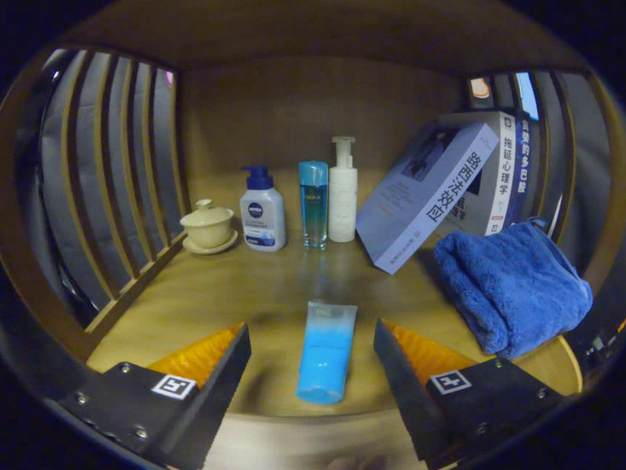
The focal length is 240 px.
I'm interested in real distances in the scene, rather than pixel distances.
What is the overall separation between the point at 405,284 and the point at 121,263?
0.351 meters

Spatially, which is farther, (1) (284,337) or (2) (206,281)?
(2) (206,281)

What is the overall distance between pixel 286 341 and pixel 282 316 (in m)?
0.036

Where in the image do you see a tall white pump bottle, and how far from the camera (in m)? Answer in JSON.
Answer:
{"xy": [342, 191], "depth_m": 0.346}

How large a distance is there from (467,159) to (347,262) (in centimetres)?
21.7

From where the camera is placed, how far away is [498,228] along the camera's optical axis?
10.18 inches

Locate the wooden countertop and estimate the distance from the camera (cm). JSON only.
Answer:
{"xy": [250, 292], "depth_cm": 25.5}

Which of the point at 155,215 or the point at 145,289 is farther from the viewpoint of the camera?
the point at 155,215

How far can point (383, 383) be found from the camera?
0.142 meters

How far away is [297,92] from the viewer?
322 mm

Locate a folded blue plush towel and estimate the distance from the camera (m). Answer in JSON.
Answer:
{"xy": [512, 286], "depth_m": 0.151}

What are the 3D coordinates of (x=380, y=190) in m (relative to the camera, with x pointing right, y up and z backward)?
(0.113, 0.084, -0.380)

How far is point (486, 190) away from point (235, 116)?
1.324 ft

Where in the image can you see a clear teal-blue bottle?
(314,202)

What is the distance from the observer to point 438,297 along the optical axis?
23.4 cm

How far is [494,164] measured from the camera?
228 millimetres

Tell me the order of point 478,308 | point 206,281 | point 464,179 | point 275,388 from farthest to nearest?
point 206,281
point 464,179
point 478,308
point 275,388

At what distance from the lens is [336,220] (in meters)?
0.368

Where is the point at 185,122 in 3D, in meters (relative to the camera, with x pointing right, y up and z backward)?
(-0.222, 0.226, -0.329)

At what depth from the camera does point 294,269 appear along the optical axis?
0.303 metres

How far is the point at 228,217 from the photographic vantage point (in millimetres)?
331
